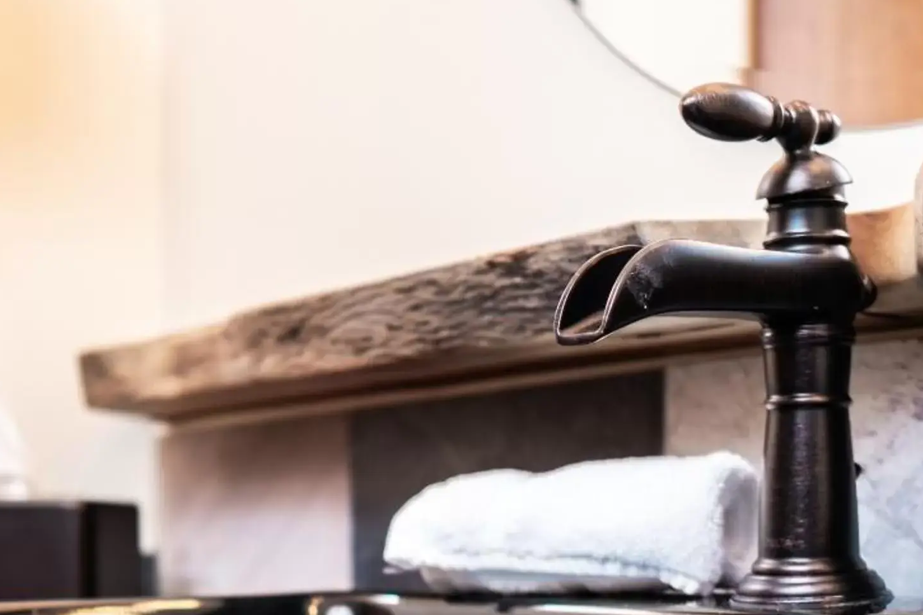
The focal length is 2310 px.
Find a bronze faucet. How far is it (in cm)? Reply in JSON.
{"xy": [792, 343], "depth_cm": 97.4}
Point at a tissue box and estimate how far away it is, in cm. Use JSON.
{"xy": [27, 551], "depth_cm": 136.1}
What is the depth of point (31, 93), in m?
1.557
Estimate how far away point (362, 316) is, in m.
1.210
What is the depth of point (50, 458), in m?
1.554
